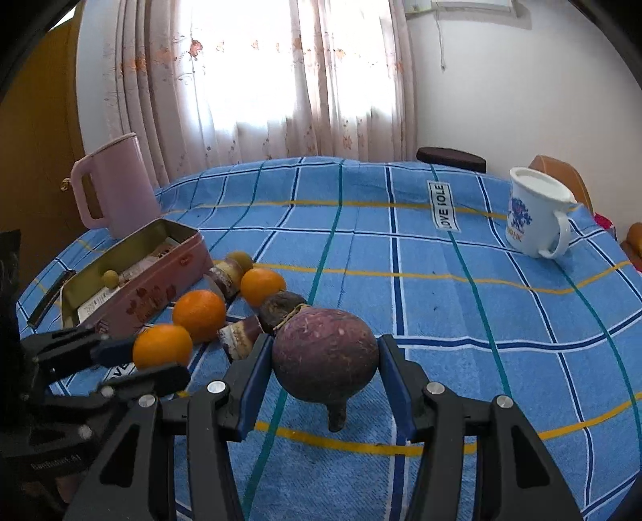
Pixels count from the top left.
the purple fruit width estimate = 4.4 centimetres
